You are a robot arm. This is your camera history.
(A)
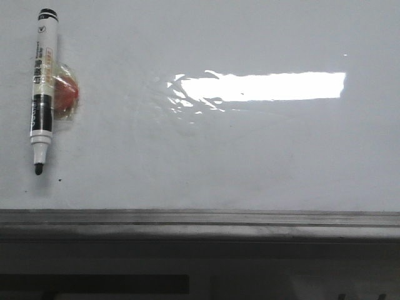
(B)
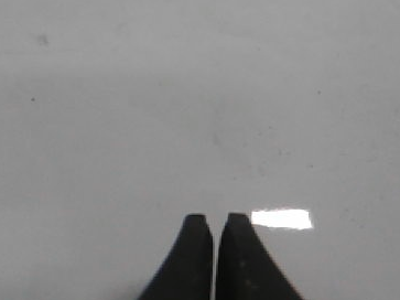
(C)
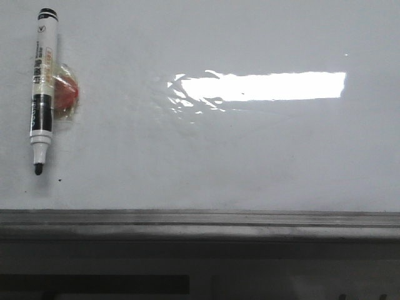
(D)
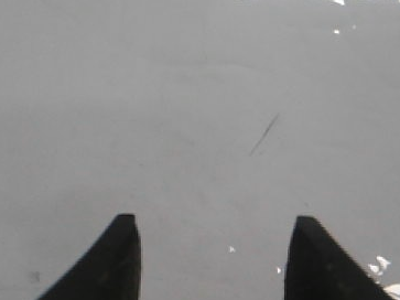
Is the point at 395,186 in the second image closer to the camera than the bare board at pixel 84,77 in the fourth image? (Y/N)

Y

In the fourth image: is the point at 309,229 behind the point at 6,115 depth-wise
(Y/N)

N

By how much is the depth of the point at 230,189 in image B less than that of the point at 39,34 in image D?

1 inch

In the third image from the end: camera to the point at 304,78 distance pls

Roughly 6 inches

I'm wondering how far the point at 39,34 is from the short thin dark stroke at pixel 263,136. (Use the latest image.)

Roughly 3 inches

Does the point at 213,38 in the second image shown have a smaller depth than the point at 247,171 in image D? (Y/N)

Y

